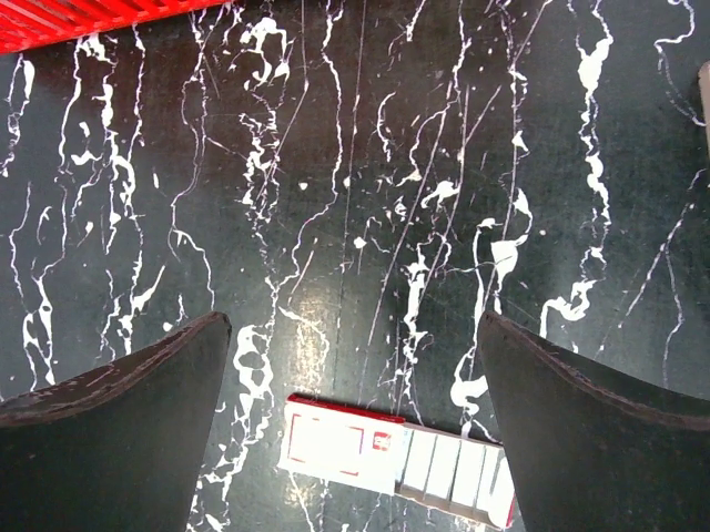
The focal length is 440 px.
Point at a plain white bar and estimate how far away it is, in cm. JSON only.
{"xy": [447, 448], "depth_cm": 23.0}
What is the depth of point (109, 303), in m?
0.288
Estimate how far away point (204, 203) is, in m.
0.274
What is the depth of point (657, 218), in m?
0.217
